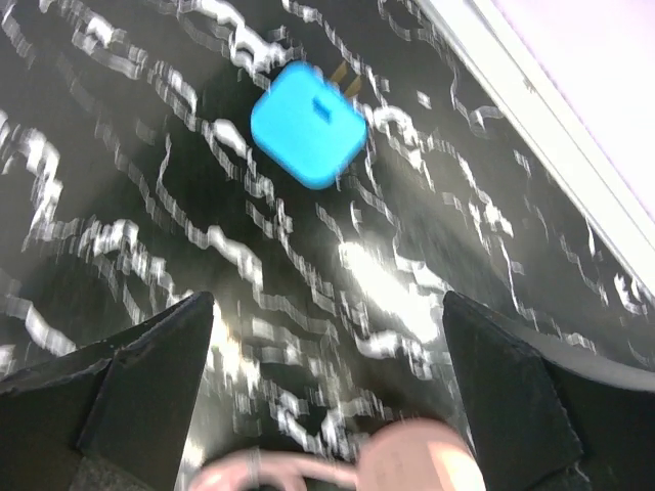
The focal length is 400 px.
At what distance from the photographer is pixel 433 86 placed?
0.273 m

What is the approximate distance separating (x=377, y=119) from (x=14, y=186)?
253mm

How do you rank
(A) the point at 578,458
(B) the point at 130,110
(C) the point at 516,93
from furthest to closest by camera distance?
1. (C) the point at 516,93
2. (B) the point at 130,110
3. (A) the point at 578,458

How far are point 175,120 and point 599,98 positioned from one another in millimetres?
317

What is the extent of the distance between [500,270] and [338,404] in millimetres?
166

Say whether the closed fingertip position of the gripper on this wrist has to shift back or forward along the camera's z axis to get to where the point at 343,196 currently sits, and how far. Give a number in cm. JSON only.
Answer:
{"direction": "forward", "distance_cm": 13.7}

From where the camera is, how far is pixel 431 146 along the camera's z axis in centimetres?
28.2

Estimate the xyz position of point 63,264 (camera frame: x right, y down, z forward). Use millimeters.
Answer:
(-192, 10, 285)

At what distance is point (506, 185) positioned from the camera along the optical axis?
29.2cm

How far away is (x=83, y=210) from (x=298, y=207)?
150mm

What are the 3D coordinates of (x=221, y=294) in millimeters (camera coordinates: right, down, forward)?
(-81, 33, 296)

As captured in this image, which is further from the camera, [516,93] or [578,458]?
[516,93]

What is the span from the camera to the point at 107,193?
0.906 feet

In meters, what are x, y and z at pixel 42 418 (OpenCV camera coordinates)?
(-0.045, 0.027, 0.062)

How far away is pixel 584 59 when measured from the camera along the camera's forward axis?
30.1cm

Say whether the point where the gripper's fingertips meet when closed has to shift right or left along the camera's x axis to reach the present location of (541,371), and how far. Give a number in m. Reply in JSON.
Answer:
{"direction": "right", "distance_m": 0.044}

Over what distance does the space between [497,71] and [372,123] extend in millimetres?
110

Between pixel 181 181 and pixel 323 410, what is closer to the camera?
pixel 181 181

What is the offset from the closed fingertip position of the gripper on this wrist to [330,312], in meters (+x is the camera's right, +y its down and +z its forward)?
(0.001, 0.028, 0.155)

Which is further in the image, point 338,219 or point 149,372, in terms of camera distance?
point 338,219

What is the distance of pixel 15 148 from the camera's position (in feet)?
0.874

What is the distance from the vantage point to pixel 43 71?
257 mm

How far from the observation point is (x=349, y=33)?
26.3cm

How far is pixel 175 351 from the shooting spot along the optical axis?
11.5cm

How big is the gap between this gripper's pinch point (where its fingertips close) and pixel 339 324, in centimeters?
16.3

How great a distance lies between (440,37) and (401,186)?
0.335 ft

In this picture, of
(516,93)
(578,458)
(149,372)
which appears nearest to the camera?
(578,458)
